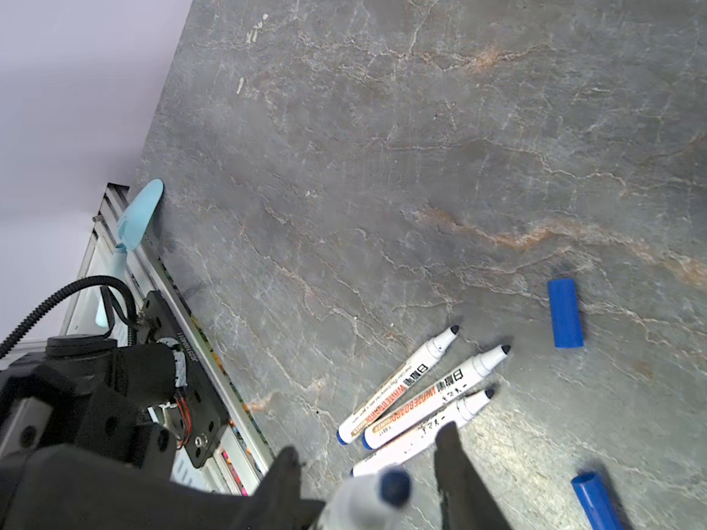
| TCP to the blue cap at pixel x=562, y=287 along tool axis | 11.7 centimetres |
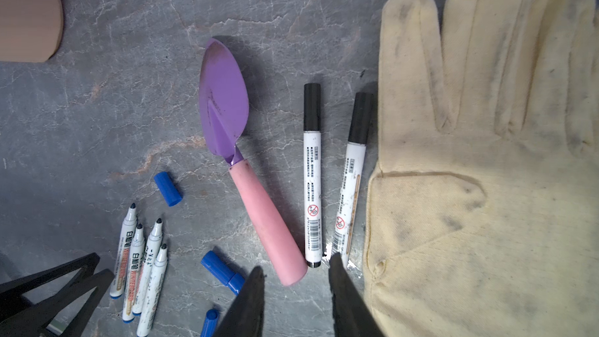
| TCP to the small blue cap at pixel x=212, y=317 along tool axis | 7.1 centimetres |
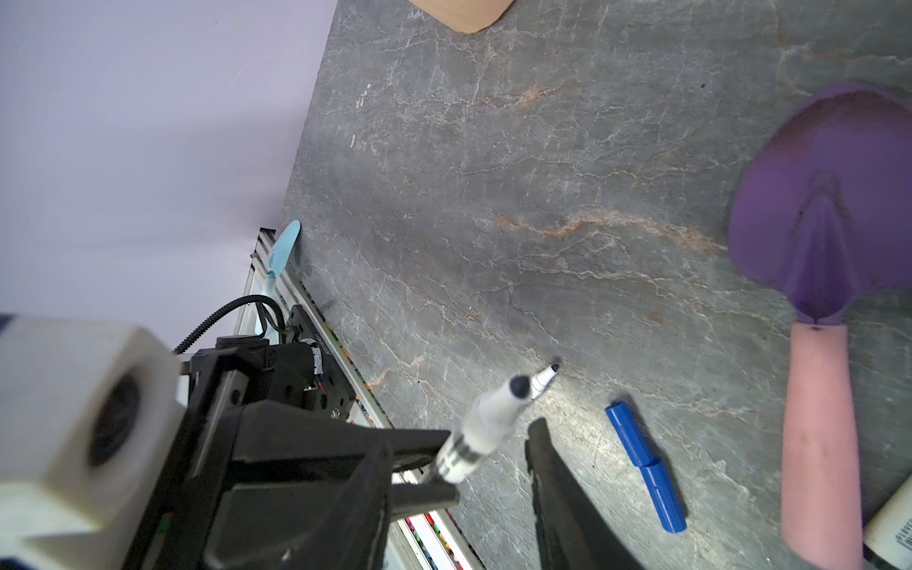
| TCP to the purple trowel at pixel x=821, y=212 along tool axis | 7.6 centimetres |
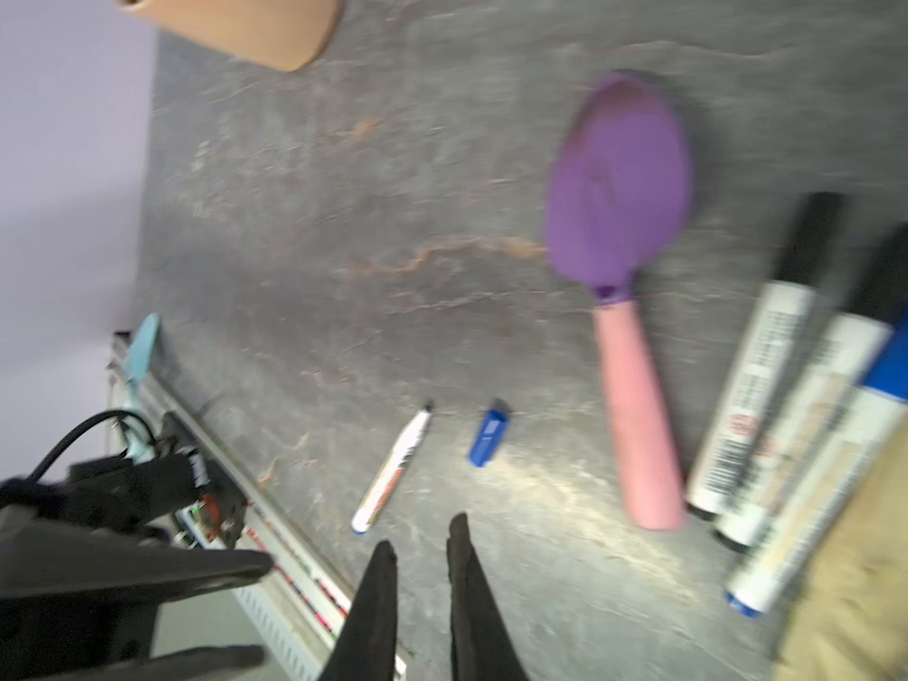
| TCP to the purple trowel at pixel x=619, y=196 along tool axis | 12.5 centimetres |
